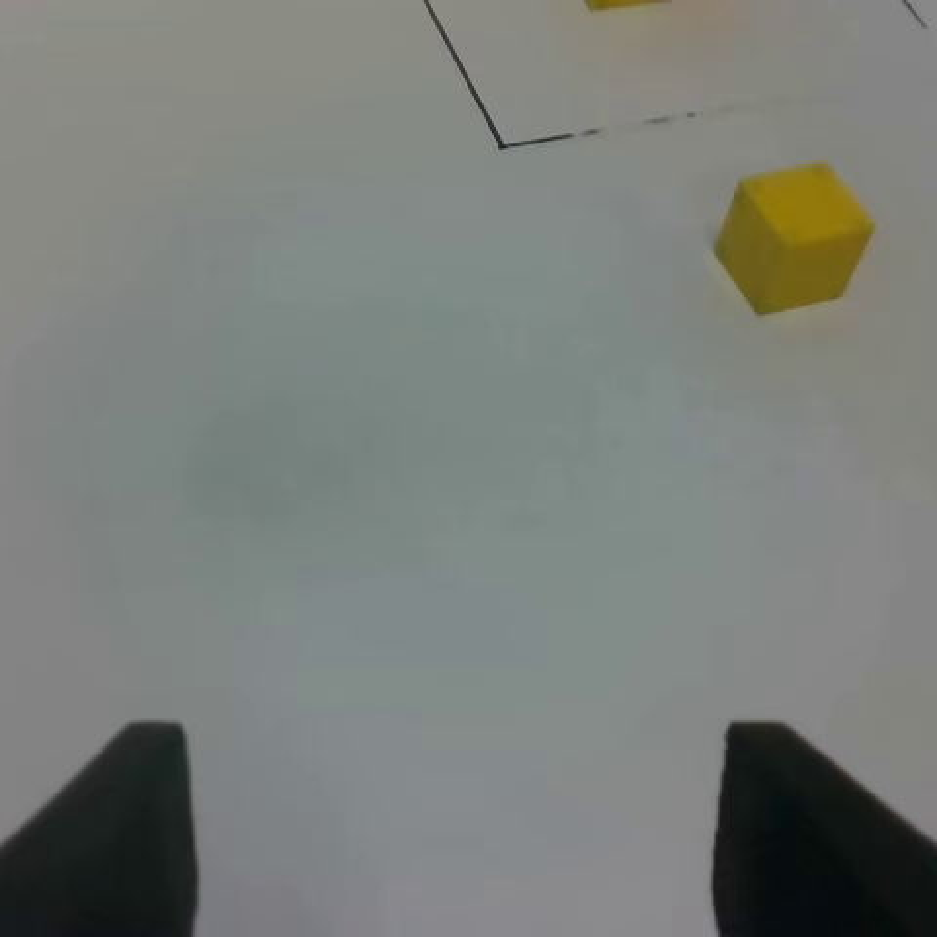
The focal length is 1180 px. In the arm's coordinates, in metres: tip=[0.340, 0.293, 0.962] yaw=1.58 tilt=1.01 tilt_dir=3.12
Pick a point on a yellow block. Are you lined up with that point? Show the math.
Yellow block: pixel (795, 237)
Where the gripper would land if lowered straight down: below the image
Error right in the image: about 0.146 m
Error up in the image: about 0.283 m
Image right, in the arm's axes = (cos(yaw), sin(yaw)) = (cos(1.58), sin(1.58)) = (-0.009, 1.000)
Image up, in the arm's axes = (-sin(yaw), cos(yaw)) = (-1.000, -0.009)
Move = error right * image right + error up * image up = 0.146 * (-0.009, 1.000) + 0.283 * (-1.000, -0.009) = (-0.284, 0.143) m
Target = tip + move = (0.340, 0.293) + (-0.284, 0.143) = (0.056, 0.436) m
Distance to move = sqrt((-0.284)^2 + 0.143^2) = 0.318 m
Lined up (within 0.02 m)? 0.318 >= 0.02, so no
